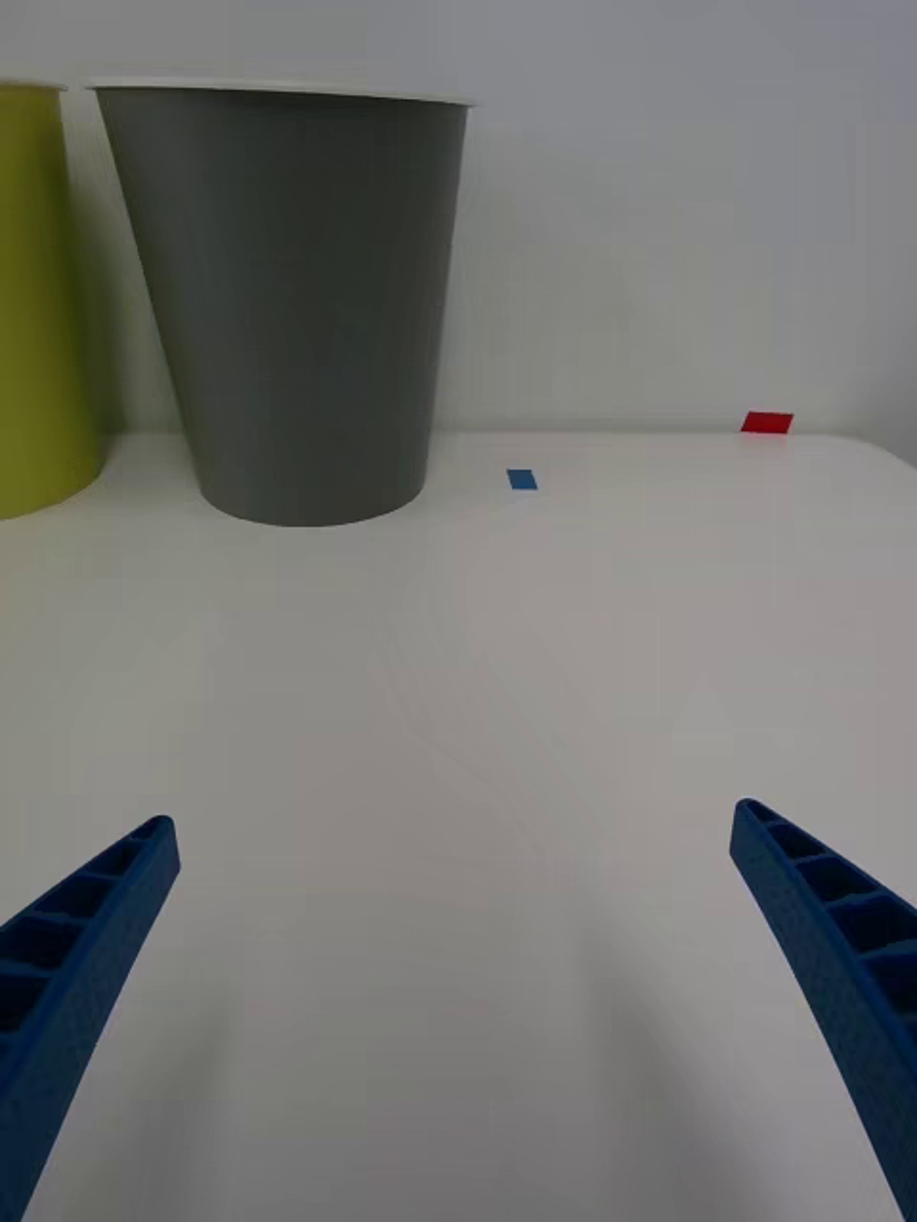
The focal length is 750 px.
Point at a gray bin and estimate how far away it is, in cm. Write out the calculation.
Location: (297, 291)
Edge pixels: (250, 518), (281, 89)
Apparent size = √((281 - 250)² + (518 - 89)²) = 430 px
True size ≈ 22.8 cm
Distance = focal length · true size / apparent size = 750 · 22.8 / 430 = 39.8 cm
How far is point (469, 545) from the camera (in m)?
0.457
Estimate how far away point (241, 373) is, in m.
0.413
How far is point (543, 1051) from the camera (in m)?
0.205
